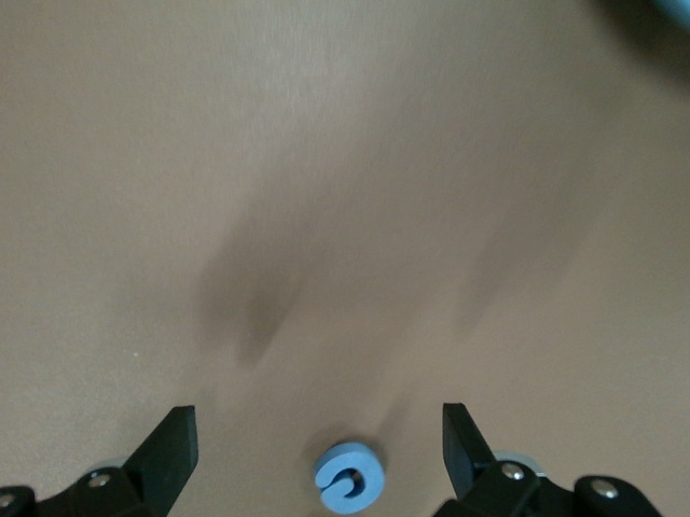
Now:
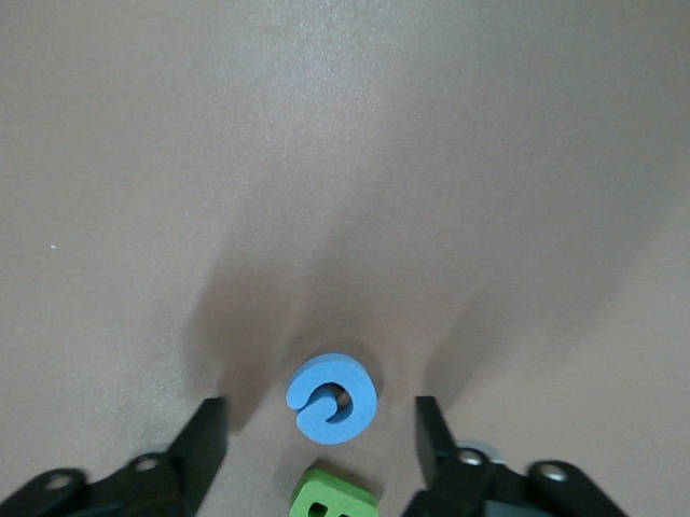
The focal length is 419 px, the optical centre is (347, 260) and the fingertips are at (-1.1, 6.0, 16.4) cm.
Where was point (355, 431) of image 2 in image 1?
[366, 503]
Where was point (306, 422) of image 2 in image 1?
[329, 498]
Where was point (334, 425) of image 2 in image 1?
[350, 500]
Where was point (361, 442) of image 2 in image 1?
[371, 511]
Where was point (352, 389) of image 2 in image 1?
[365, 472]
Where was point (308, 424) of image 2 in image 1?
[331, 499]
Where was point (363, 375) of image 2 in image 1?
[374, 461]
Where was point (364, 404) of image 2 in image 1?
[374, 482]
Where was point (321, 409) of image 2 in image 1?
[342, 487]
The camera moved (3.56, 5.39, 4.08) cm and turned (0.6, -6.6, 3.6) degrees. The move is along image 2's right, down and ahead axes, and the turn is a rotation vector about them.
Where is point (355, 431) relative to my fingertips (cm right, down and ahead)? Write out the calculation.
Match in image 1: (366, 503)
Lens distortion: small
Without the rotation = (366, 503) rotated by (-0.6, 6.6, -3.6) degrees = (431, 509)
Parallax in y = 509 - 431 = 78 px
Pixels from centre = 509 - 260 = 249 px
Depth = (focal length * move down - pixels from centre * move ahead) / parallax = (419 * 5.39 - 249 * 4.08) / 78 = (2258.41 - 1015.92) / 78 = 1242.49 / 78 = 15.9 cm
Right of the camera = (x - centre x) * depth / focal length = (355 - 347) * 15.9 / 419 = 0.3 cm
Down from the camera = (y - centre y) * depth / focal length = (431 - 260) * 15.9 / 419 = 6.5 cm
Offset = (right, down, depth) - fingertips = (0.3, 6.5, 15.9) - (-1.1, 6.0, 16.4) = (1.4, 0.5, -0.5) cm
Would the fingertips close on that exact spot? yes
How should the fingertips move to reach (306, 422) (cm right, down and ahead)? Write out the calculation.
Match in image 1: (329, 498)
Lens distortion: small
Without the rotation = (329, 498) rotated by (-0.6, 6.6, -3.6) degrees = (393, 504)
Parallax in x = 393 - 306 = 87 px
Pixels from centre = 393 - 347 = 46 px
Depth = (focal length * move right - pixels from centre * move ahead) / parallax = (419 * 3.56 - 46 * 4.08) / 87 = (1491.64 - 187.68) / 87 = 1303.96 / 87 = 15.0 cm
Right of the camera = (x - centre x) * depth / focal length = (306 - 347) * 15.0 / 419 = -1.5 cm
Down from the camera = (y - centre y) * depth / focal length = (422 - 260) * 15.0 / 419 = 5.8 cm
Offset = (right, down, depth) - fingertips = (-1.5, 5.8, 15.0) - (-1.1, 6.0, 16.4) = (-0.4, -0.2, -1.4) cm
Would the fingertips close on that exact spot? yes
